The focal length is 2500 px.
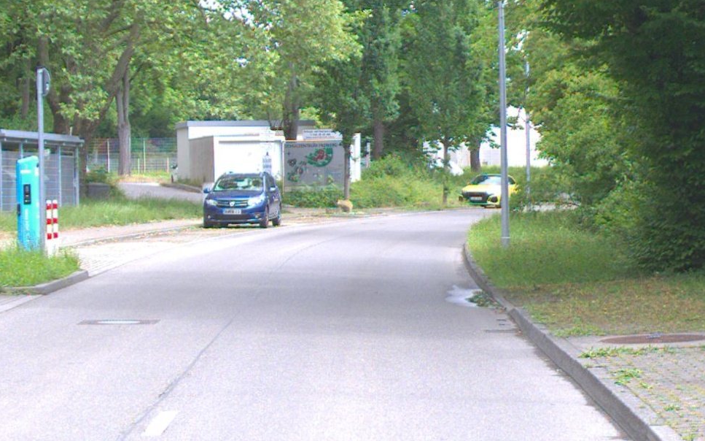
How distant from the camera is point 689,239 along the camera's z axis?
31651 mm

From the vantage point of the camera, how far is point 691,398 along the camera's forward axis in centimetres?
1541

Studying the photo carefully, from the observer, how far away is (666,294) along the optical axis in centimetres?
2783

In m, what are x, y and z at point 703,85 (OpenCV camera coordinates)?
(4.21, -1.61, 29.95)

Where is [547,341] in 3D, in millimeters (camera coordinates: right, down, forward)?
(1803, 1110, 23134)

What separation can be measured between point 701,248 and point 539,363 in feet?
37.8

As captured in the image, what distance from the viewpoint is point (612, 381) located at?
17216mm

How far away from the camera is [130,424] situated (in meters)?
15.5

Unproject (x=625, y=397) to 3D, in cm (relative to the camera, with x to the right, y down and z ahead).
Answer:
(174, 112, 1590)

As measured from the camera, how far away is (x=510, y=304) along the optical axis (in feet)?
97.2

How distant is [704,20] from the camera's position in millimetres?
28723

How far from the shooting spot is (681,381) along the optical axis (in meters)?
16.4

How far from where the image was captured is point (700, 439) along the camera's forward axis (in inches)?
516
